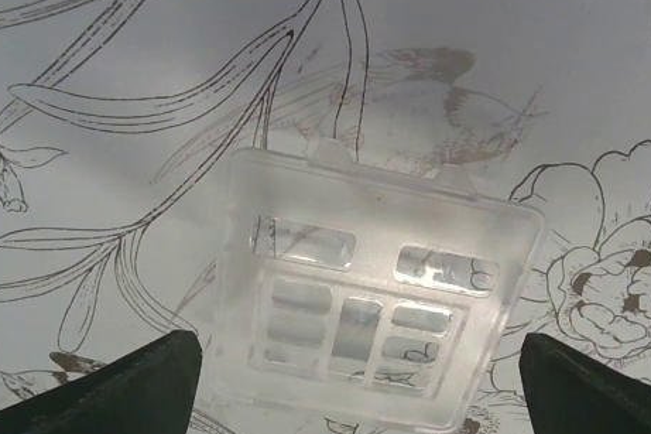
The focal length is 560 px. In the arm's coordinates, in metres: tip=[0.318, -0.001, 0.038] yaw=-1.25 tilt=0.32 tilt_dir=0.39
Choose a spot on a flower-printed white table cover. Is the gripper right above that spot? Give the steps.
Flower-printed white table cover: pixel (616, 84)
Spot straight below the gripper: (348, 276)
Error right in the image ≈ 0.072 m
Error up in the image ≈ 0.060 m
Image right, in the arm's axes = (cos(yaw), sin(yaw)) = (cos(-1.25), sin(-1.25)) = (0.315, -0.949)
Image up, in the arm's axes = (-sin(yaw), cos(yaw)) = (0.949, 0.315)
Move = error right × image right + error up × image up = 0.072 × (0.315, -0.949) + 0.060 × (0.949, 0.315) = (0.080, -0.049) m
New position = tip + move = (0.318, -0.001) + (0.080, -0.049) = (0.398, -0.050) m
Length of the move = √(0.080² + (-0.049)²) = 0.094 m
Lined up (within 0.02 m)? 0.094 ≥ 0.02, so no
